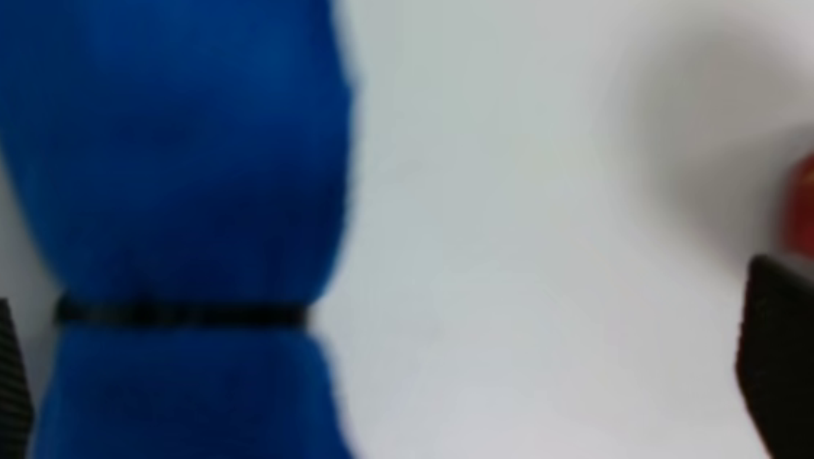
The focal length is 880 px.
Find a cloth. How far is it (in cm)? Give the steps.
Position in the image: (163, 127)
Opposite edges: (22, 206), (349, 167)
Apparent span = sqrt((349 - 22)^2 + (206 - 167)^2) = 329 px
True span: about 7.6 cm
Distance from the camera = focal length * true span / apparent span = 880 * 7.6 / 329 = 20.3 cm
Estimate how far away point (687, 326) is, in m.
0.261
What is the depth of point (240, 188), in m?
0.205
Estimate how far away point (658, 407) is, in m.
0.253
